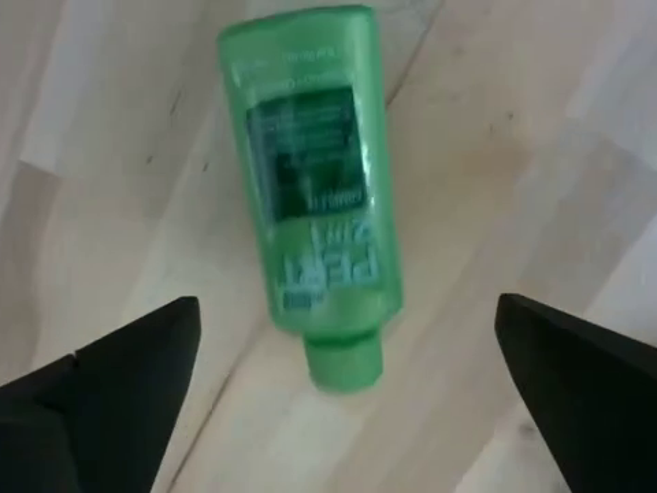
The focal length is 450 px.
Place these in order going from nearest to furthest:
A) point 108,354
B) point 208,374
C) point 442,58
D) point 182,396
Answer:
1. point 108,354
2. point 182,396
3. point 442,58
4. point 208,374

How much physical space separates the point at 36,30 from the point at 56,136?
1.09 inches

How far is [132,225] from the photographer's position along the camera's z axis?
0.132 metres

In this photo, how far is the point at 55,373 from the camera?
0.217 feet

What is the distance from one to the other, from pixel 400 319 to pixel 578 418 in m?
0.067

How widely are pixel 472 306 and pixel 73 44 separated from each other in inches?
5.46

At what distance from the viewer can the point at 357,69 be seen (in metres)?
0.101

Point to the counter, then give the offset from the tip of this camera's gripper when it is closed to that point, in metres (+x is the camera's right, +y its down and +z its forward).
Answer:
(593, 206), offset (0.072, -0.030, 0.025)

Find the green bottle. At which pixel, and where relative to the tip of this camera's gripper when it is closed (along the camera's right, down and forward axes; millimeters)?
[312,193], offset (-11, -31, -3)

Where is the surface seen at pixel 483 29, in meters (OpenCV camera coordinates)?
(0.042, -0.058, 0.120)

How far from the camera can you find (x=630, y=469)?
0.232 ft

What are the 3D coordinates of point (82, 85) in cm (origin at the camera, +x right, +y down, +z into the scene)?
(-6.8, -4.5, 12.1)

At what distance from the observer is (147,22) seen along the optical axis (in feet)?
0.383

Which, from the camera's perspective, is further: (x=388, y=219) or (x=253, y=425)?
(x=253, y=425)

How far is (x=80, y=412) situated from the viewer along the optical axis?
60mm

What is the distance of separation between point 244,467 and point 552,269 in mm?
125

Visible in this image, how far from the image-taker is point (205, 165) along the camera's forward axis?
12.8 cm

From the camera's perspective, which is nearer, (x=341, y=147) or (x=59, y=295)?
(x=341, y=147)

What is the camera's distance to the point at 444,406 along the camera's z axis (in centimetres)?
15.3
